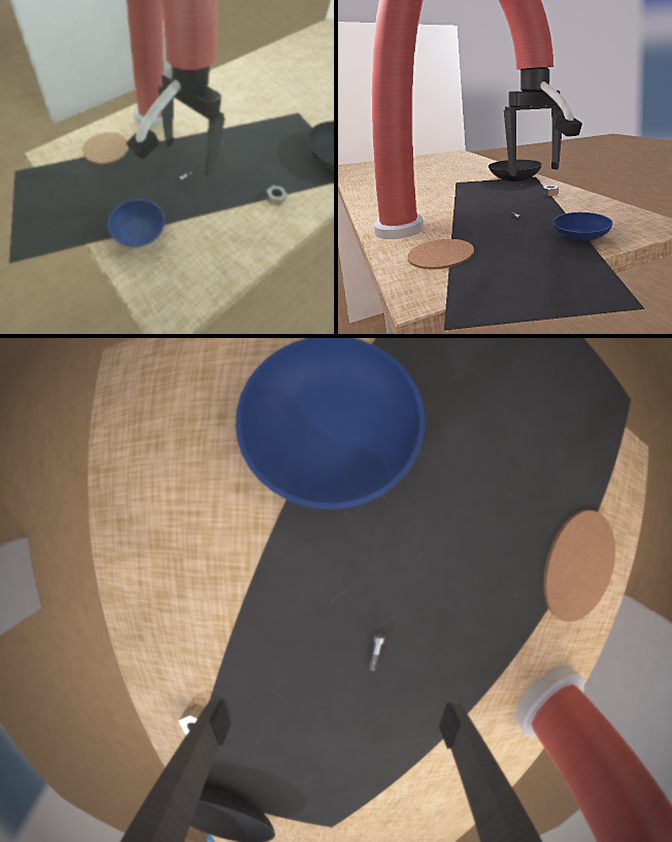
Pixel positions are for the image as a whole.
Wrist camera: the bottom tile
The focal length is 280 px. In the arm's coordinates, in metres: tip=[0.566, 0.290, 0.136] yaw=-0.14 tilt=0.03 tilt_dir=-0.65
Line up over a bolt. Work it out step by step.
Bolt: pixel (376, 650)
Going straight down, the gripper lands at: (333, 620)
Error right in the image ~ 0.031 m
Error up in the image ~ -0.021 m
Image right, in the arm's axes = (cos(yaw), sin(yaw)) = (cos(-0.14), sin(-0.14)) = (0.990, -0.140)
Image up, in the arm's axes = (-sin(yaw), cos(yaw)) = (0.140, 0.990)
Move = error right * image right + error up * image up = 0.031 * (0.990, -0.140) + (-0.021) * (0.140, 0.990) = (0.028, -0.025) m
New position = tip + move = (0.566, 0.290) + (0.028, -0.025) = (0.594, 0.265) m
Distance to move = sqrt(0.028**2 + (-0.025)**2) = 0.038 m
Lined up to begin with (within 0.02 m)? 0.038 >= 0.02, so no
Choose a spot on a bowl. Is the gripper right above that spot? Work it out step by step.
Bowl: pixel (330, 422)
Going straight down, the gripper lands at: (333, 620)
Error right in the image ~ -0.004 m
Error up in the image ~ 0.128 m
Image right, in the arm's axes = (cos(yaw), sin(yaw)) = (cos(-0.14), sin(-0.14)) = (0.990, -0.140)
Image up, in the arm's axes = (-sin(yaw), cos(yaw)) = (0.140, 0.990)
Move = error right * image right + error up * image up = -0.004 * (0.990, -0.140) + 0.128 * (0.140, 0.990) = (0.014, 0.127) m
New position = tip + move = (0.566, 0.290) + (0.014, 0.127) = (0.580, 0.417) m
Distance to move = sqrt(0.014**2 + 0.127**2) = 0.128 m
Lined up (within 0.02 m)? 0.128 >= 0.02, so no
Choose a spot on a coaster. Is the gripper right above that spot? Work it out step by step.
Coaster: pixel (579, 566)
Going straight down, the gripper lands at: (333, 620)
Error right in the image ~ 0.209 m
Error up in the image ~ 0.048 m
Image right, in the arm's axes = (cos(yaw), sin(yaw)) = (cos(-0.14), sin(-0.14)) = (0.990, -0.140)
Image up, in the arm's axes = (-sin(yaw), cos(yaw)) = (0.140, 0.990)
Move = error right * image right + error up * image up = 0.209 * (0.990, -0.140) + 0.048 * (0.140, 0.990) = (0.214, 0.018) m
New position = tip + move = (0.566, 0.290) + (0.214, 0.018) = (0.780, 0.308) m
Distance to move = sqrt(0.214**2 + 0.018**2) = 0.215 m
Lined up (within 0.02 m)? 0.215 >= 0.02, so no
